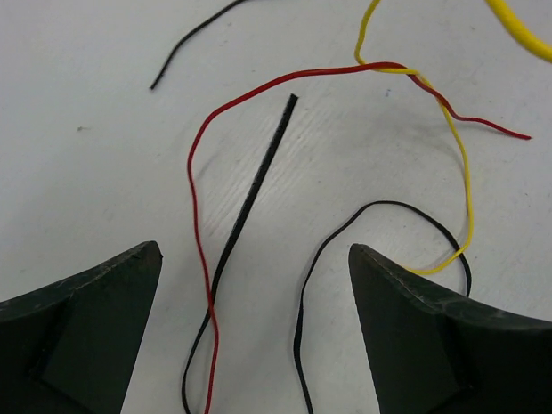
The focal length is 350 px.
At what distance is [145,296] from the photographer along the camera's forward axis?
5.30 inches

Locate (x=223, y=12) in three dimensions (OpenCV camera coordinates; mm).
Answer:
(-45, -166, 298)

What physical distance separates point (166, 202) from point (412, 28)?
25.9 centimetres

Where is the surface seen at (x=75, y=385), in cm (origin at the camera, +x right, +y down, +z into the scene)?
(-5.1, 4.5, 8.5)

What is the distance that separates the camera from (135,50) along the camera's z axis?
291mm

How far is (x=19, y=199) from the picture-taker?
279mm

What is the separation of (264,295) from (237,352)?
2.04 inches

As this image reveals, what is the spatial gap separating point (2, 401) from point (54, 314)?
1.8cm

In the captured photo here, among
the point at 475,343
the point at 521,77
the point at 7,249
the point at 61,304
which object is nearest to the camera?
the point at 475,343

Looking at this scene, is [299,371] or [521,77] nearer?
[299,371]

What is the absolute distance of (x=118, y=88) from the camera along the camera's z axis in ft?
0.95

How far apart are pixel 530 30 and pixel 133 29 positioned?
0.34m

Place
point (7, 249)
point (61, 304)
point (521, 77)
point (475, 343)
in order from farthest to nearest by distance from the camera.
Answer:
point (521, 77)
point (7, 249)
point (61, 304)
point (475, 343)

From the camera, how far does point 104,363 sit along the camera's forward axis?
0.331ft

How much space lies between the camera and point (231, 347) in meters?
0.28

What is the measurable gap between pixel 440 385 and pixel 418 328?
1.4 cm

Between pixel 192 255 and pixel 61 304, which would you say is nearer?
pixel 61 304

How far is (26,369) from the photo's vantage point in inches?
2.69

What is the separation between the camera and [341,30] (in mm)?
303

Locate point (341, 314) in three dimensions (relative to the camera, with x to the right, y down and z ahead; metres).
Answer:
(0.054, 0.090, 0.290)

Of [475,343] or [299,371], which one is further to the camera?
[299,371]

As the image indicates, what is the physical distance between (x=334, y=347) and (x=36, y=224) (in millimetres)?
266

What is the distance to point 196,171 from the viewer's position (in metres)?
0.29
